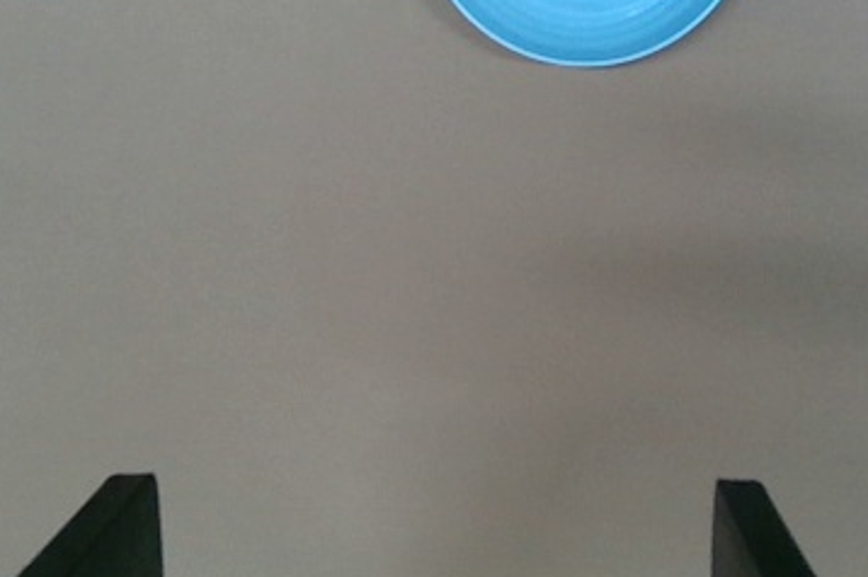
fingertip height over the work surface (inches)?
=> 17.6
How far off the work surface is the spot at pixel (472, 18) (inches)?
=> 1.0
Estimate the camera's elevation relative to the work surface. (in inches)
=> 23.4
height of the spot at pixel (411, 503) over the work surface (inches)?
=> 0.0
